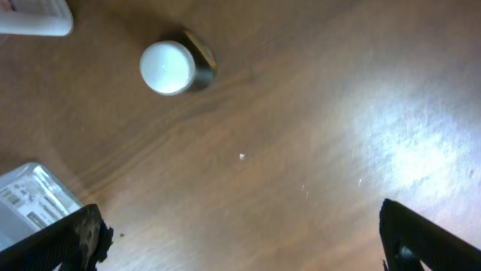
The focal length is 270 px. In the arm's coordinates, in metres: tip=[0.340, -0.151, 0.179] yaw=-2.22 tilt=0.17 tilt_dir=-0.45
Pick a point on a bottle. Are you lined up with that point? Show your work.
Bottle: pixel (16, 2)
Where the gripper would land: (237, 106)
Offset right in the picture ~ -0.160 m
Offset up in the picture ~ 0.090 m
Picture right, in the arm's axes = (cos(yaw), sin(yaw)) = (cos(-2.22), sin(-2.22)) = (-0.605, -0.797)
Picture up, in the arm's axes = (-sin(yaw), cos(yaw)) = (0.797, -0.605)
Move = offset right * picture right + offset up * picture up = -0.160 * (-0.605, -0.797) + 0.090 * (0.797, -0.605) = (0.169, 0.073) m
Goal = tip + move = (0.340, -0.151) + (0.169, 0.073) = (0.509, -0.078) m
Distance to move = sqrt(0.169**2 + 0.073**2) = 0.184 m
Lined up (within 0.02 m)? 0.184 >= 0.02, so no
